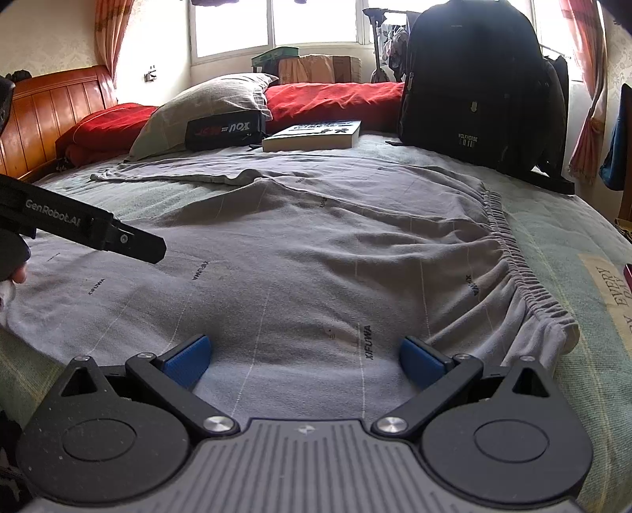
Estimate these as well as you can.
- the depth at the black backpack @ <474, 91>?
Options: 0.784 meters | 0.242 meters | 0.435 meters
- 0.435 meters
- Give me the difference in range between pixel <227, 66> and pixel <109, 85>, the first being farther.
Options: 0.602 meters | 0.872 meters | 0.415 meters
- 0.872 meters
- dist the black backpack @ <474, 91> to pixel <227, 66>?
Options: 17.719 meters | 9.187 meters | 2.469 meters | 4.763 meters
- 2.469 meters
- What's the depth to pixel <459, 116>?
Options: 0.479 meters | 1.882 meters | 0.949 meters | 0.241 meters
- 0.479 meters
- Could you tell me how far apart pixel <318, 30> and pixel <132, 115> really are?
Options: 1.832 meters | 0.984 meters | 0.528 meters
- 1.832 meters
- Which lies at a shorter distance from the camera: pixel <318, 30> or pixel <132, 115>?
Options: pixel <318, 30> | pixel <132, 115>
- pixel <132, 115>
